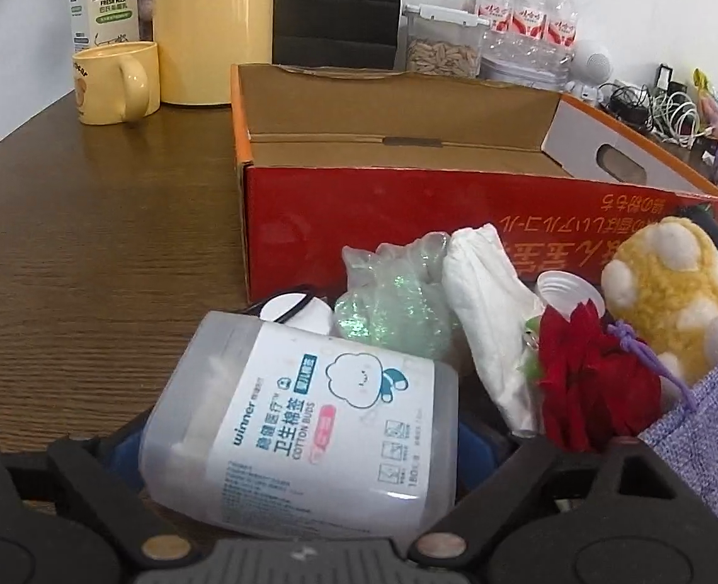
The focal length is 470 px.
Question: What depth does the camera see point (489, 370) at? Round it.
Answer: Close to 14 centimeters.

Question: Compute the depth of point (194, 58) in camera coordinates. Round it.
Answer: Estimated at 44 centimeters.

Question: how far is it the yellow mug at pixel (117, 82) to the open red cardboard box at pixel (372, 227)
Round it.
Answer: Close to 35 centimeters.

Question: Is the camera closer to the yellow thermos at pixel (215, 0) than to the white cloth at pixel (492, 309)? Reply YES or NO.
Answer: NO

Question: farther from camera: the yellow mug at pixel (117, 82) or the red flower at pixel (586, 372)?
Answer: The yellow mug sits farther back.

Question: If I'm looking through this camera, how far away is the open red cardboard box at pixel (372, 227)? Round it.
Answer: It's 20 centimeters away.

